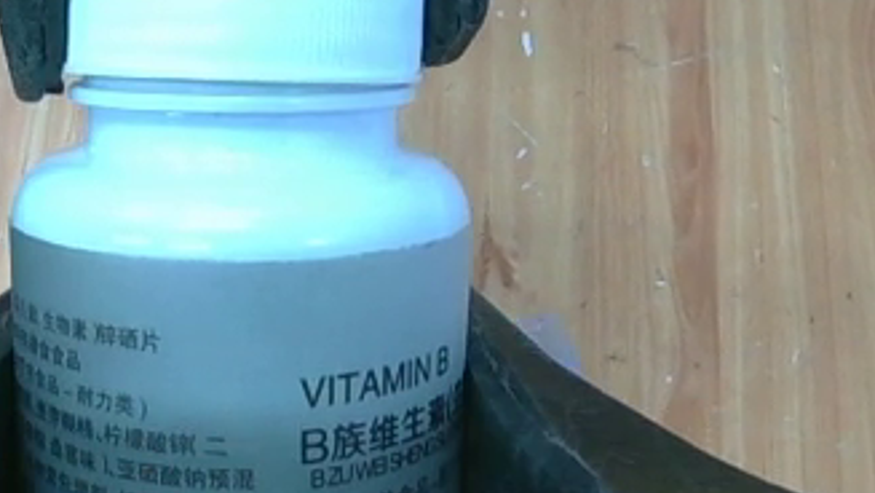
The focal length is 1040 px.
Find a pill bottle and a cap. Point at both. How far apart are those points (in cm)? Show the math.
Pill bottle: pixel (239, 269), depth ≈ 9.2 cm
Cap: pixel (156, 14), depth ≈ 9.7 cm
Offset across the image ≈ 2.4 cm
Depth offset = 9.7 - 9.2 = 0.5 cm
Total distance = sqrt(offset across the image^2 + depth offset^2) = sqrt(2.4^2 + 0.5^2) = 2.5 cm
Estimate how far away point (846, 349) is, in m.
0.321
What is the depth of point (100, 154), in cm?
10.3
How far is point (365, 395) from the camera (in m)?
0.097
